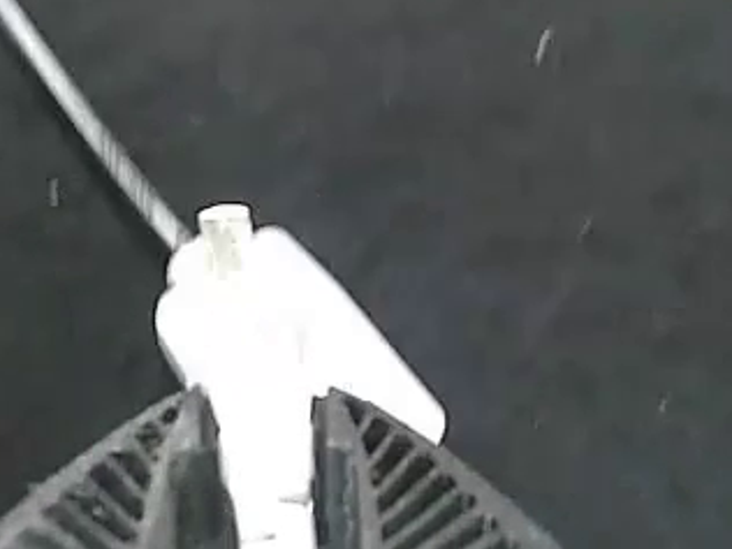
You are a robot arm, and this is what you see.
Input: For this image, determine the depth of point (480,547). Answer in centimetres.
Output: 9.8 centimetres.
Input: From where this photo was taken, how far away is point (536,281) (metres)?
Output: 0.201 metres.
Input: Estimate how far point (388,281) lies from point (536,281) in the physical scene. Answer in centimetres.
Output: 2.8 centimetres.
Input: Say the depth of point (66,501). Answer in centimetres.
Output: 10.2 centimetres.
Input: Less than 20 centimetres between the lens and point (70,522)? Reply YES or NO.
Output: YES.
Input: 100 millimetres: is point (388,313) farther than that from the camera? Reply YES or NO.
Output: YES.
